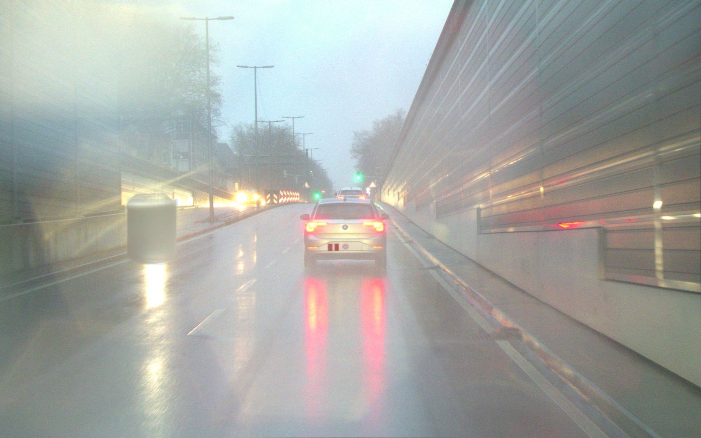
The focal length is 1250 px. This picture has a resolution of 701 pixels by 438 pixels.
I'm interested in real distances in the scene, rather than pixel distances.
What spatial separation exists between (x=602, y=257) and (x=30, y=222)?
12.6m

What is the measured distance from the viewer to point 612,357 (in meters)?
12.1

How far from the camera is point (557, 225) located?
51.5 feet

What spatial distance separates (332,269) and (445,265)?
2645 mm

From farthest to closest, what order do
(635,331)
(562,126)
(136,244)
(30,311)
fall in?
(136,244) > (30,311) > (562,126) > (635,331)

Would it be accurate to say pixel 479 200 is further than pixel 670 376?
Yes

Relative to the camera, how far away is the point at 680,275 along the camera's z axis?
31.2 ft

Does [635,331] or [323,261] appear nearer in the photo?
[635,331]

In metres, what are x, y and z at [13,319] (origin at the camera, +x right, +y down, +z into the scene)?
(-5.41, 1.69, 20.20)

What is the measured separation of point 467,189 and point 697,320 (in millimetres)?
20967

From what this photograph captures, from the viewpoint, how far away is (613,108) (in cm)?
1196

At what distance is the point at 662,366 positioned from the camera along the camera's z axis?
9885 mm

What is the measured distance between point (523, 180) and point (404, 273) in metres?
6.45

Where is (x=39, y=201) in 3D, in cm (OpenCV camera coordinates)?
(-567, -24, 2298)

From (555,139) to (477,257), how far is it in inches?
439

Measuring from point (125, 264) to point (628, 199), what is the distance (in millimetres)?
16953

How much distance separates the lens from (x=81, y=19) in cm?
2666

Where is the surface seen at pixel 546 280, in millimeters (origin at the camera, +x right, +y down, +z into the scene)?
(2593, 861, 16365)

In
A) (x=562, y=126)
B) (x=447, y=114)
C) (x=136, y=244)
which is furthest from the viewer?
(x=447, y=114)

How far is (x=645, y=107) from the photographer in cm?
1036

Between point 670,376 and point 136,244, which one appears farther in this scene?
point 136,244

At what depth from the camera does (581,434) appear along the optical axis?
8.23 meters

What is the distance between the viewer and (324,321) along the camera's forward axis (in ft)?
80.9
